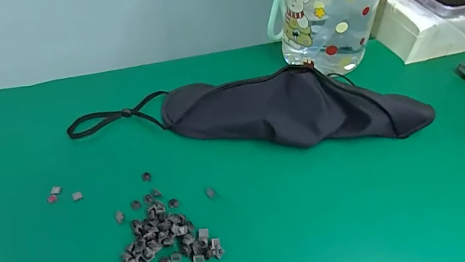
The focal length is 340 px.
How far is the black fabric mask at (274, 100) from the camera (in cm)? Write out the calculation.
Edge pixels: (82, 116), (435, 113)
Physical span ≈ 28.8 cm
Span in pixels = √((435 − 82)² + (116 − 113)²) = 353 px
Distance from the camera = focal length × physical span ÷ span in pixels = 340 × 28.8 ÷ 353 = 27.7 cm
